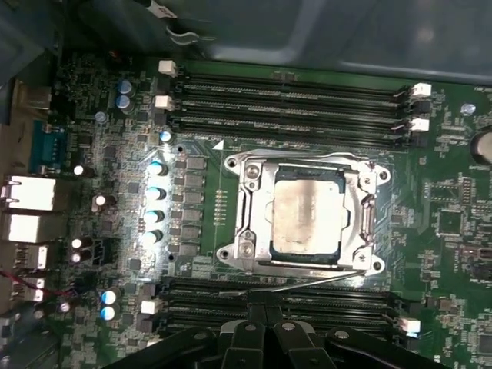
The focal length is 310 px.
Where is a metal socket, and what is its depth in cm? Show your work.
Location: (244, 218)
Opposite edges: (236, 208), (374, 219)
Apparent size = √((374 - 236)² + (219 - 208)²) = 138 px
True size ≈ 8.4 cm
Distance from the camera = focal length × true size / apparent size = 310 × 8.4 / 138 = 18.9 cm
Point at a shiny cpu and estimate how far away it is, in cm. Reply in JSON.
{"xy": [308, 212], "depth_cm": 18.1}
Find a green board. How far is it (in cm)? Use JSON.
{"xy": [445, 193], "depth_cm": 19.2}
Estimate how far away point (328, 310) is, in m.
0.185
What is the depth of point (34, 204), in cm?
15.6
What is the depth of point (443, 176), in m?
0.192
